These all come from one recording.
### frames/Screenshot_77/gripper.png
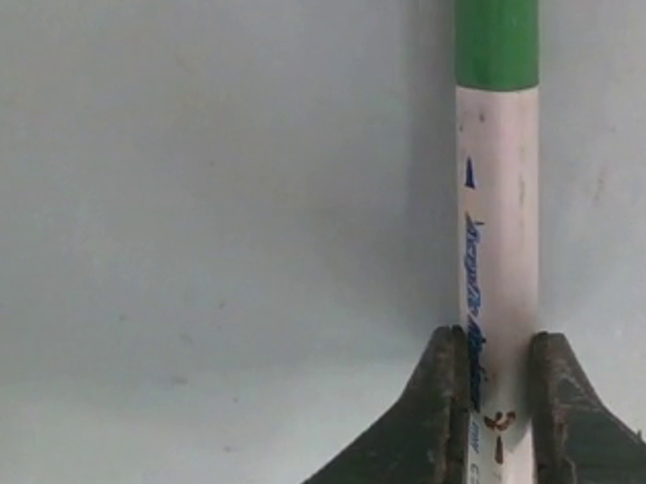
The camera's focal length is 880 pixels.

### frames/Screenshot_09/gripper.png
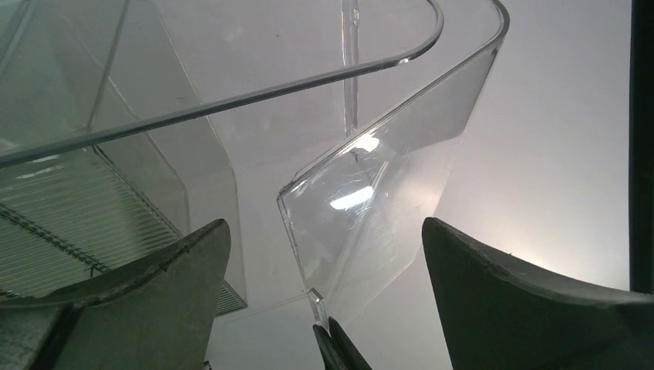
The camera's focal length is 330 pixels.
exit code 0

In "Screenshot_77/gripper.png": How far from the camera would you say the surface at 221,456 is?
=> 15.8 centimeters
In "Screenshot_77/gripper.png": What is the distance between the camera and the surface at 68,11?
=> 13.6 centimeters
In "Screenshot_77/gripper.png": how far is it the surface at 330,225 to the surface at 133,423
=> 4.7 centimeters
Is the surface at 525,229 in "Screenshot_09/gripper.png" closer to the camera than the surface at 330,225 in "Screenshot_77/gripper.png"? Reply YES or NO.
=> NO
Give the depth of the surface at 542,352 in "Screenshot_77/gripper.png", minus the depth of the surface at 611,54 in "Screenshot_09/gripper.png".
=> -43.0 centimeters
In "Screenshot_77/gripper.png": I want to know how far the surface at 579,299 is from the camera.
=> 15.1 centimeters
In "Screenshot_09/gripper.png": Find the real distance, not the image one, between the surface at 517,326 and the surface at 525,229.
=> 62.4 centimeters
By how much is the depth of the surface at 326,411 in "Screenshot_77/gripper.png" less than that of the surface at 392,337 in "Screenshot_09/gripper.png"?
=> 47.0 centimeters
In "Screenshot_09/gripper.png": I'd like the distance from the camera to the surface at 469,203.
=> 56.8 centimeters
